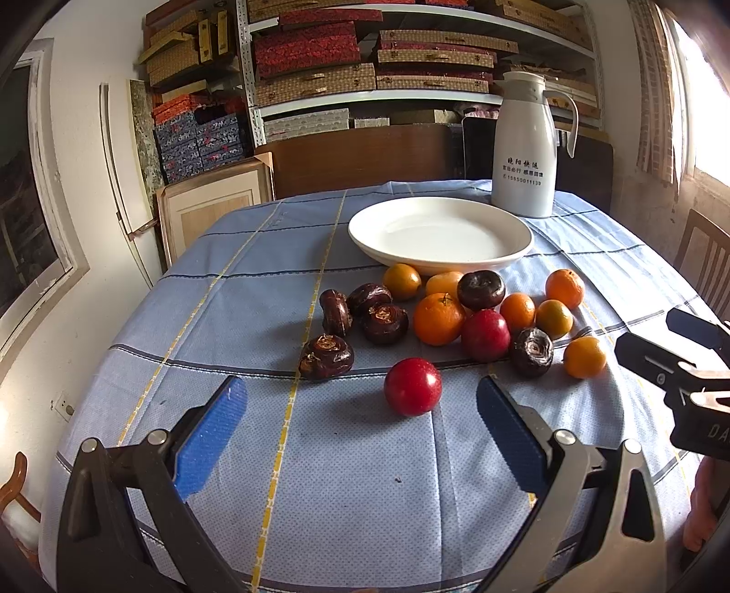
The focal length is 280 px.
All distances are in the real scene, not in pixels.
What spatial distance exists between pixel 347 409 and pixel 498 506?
4.91 inches

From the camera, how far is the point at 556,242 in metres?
0.370

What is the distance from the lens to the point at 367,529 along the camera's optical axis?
0.390 feet

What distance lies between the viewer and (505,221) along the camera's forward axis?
386 mm

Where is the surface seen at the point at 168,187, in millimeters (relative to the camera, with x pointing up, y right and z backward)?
(574, -982, -1100)

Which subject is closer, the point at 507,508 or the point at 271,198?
the point at 507,508

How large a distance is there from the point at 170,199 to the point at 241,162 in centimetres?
42.2

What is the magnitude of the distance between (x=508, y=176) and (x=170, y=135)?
1.565 metres

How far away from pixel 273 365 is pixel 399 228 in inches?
11.49

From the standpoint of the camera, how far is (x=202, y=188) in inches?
43.42

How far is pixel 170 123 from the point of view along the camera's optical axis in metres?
1.008

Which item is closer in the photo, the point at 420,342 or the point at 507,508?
the point at 507,508

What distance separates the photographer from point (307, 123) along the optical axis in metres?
1.084

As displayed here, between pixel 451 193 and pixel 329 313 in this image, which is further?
pixel 451 193

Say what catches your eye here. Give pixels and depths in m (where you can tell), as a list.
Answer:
- empty white plate [513,255]
- orange [584,357]: 0.165 m
- tall white thermos jug [524,145]: 0.399 m

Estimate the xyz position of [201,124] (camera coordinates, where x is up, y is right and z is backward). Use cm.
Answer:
(91.4, -82.4, -107.2)

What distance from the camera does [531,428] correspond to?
67mm

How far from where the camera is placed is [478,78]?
0.934 meters
